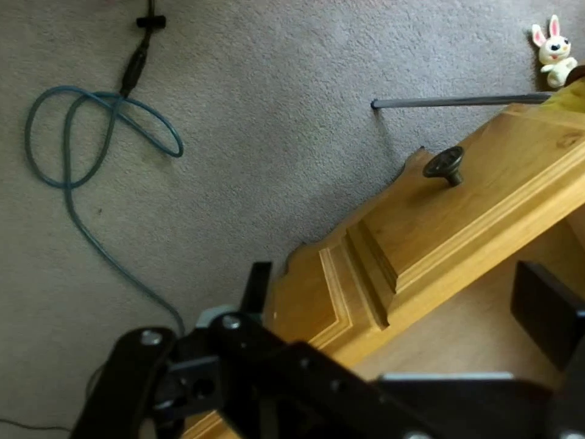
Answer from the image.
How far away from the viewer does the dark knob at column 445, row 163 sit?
Roughly 293 millimetres from the viewpoint.

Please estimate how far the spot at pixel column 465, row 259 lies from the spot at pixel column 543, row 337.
Estimated: 109 millimetres.

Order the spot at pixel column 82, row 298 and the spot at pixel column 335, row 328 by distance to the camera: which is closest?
I'd say the spot at pixel column 335, row 328.

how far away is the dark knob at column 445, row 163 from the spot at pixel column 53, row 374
About 1108 millimetres.

